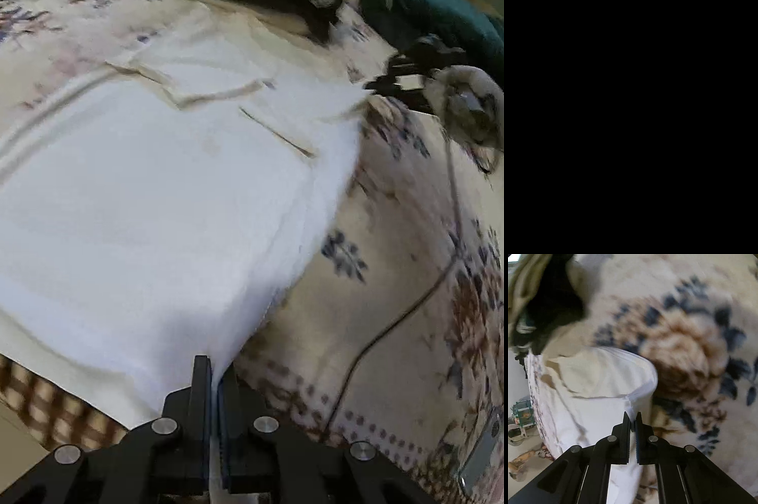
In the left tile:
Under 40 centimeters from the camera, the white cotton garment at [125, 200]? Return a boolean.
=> true
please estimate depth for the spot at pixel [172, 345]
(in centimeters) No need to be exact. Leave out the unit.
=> 25
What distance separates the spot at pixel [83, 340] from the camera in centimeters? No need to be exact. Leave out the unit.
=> 22
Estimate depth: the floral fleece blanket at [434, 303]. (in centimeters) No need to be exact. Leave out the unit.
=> 38
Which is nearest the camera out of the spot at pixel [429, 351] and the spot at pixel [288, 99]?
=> spot at pixel [429, 351]
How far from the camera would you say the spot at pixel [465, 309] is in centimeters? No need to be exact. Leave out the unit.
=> 41
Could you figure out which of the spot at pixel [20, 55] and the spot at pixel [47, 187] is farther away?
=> spot at pixel [20, 55]
